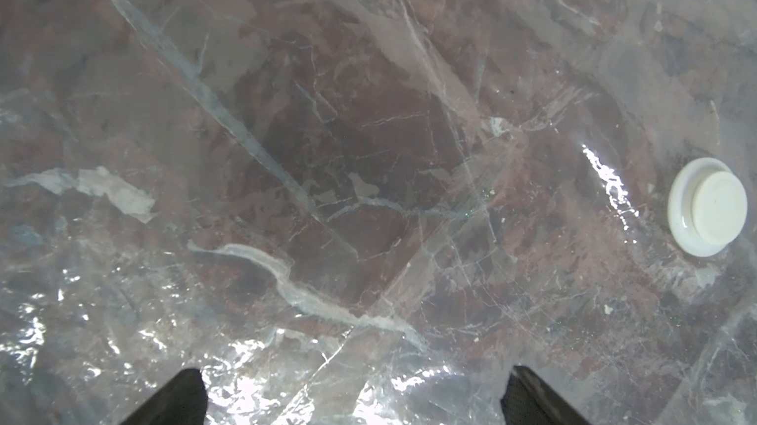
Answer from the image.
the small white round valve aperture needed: 0.047 meters
